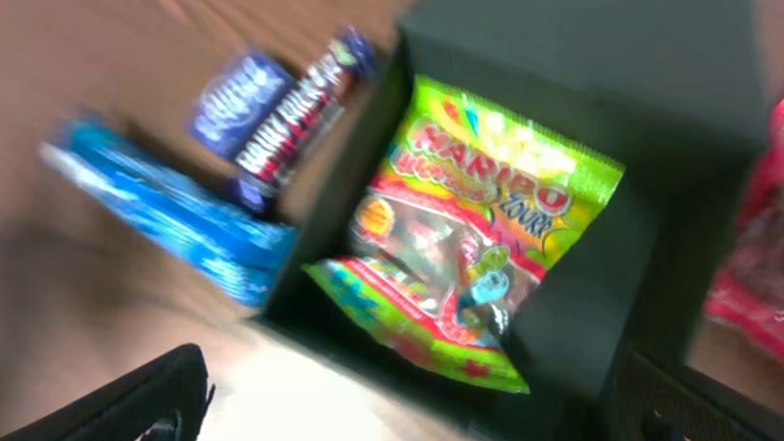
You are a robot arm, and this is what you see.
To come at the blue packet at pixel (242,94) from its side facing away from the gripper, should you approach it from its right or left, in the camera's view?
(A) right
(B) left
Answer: (B) left
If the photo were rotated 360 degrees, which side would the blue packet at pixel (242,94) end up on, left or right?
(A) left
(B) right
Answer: (A) left
